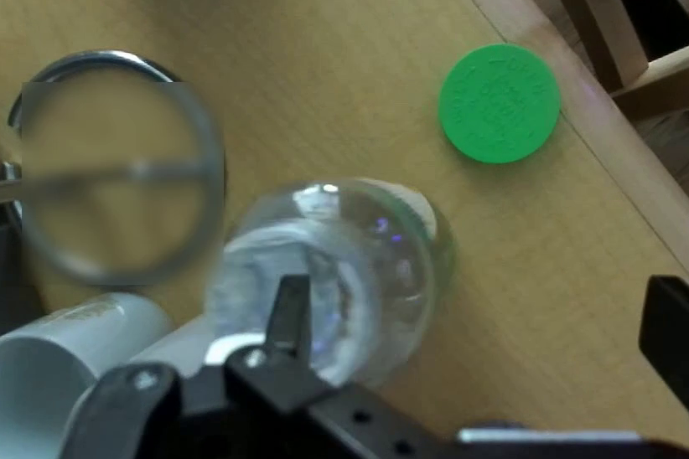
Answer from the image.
Planning a pinch grasp on the green lid: how wide is it? (Unit: mm) Reply in plain English.

My estimate is 58 millimetres.

